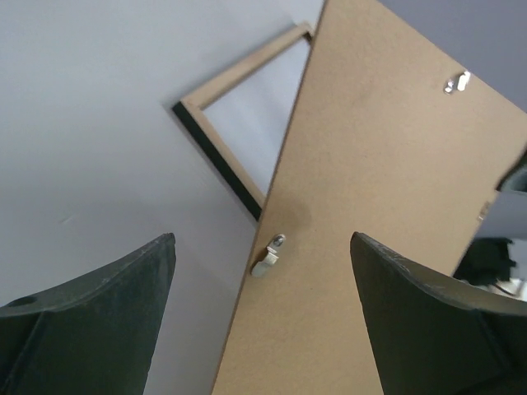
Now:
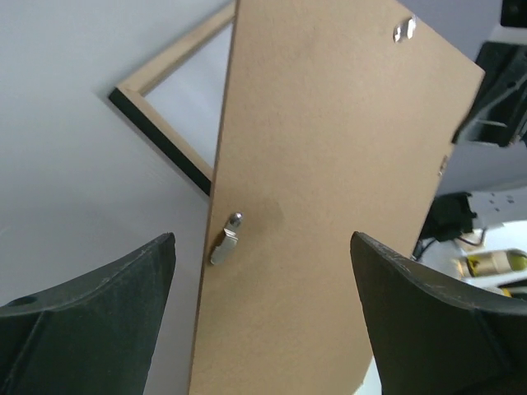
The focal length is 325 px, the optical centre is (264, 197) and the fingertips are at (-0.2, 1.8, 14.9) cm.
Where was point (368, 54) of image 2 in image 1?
[417, 103]
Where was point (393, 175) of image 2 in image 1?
[429, 215]
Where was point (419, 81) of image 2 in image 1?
[466, 128]
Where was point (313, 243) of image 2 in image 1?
[344, 272]
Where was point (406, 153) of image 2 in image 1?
[444, 195]
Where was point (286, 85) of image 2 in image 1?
[337, 127]
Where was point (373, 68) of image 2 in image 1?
[421, 115]
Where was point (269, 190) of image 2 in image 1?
[311, 218]
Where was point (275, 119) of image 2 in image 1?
[325, 157]
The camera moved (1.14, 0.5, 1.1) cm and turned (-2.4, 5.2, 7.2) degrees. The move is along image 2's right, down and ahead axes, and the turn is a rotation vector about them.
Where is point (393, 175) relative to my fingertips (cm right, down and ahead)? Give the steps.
In image 1: (429, 215)
Lens distortion: small
With the camera's turn undone = (429, 215) rotated by (2.4, -5.2, -7.2) degrees = (394, 183)
Parallax in y = 183 − 175 = 8 px, too small to triangulate
Estimated depth ≈ 25.0 cm
Right of the camera = (x − centre x) × depth ÷ focal length = (393 − 264) × 25.0 ÷ 325 = 9.9 cm
Down from the camera = (y − centre y) × depth ÷ focal length = (175 − 197) × 25.0 ÷ 325 = -1.7 cm
Offset = (right, down, depth) − fingertips = (9.9, -1.7, 25.0) − (-0.2, 1.8, 14.9) = (10.1, -3.5, 10.1) cm
Between the fingers? no
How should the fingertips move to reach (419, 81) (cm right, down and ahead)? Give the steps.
In image 1: (466, 128)
Lens distortion: too large to triangulate
Estimated depth ≈ 22.9 cm
Right of the camera = (x − centre x) × depth ÷ focal length = (419 − 264) × 22.9 ÷ 325 = 10.9 cm
Down from the camera = (y − centre y) × depth ÷ focal length = (81 − 197) × 22.9 ÷ 325 = -8.2 cm
Offset = (right, down, depth) − fingertips = (10.9, -8.2, 22.9) − (-0.2, 1.8, 14.9) = (11.1, -10.0, 8.0) cm
Between the fingers? no
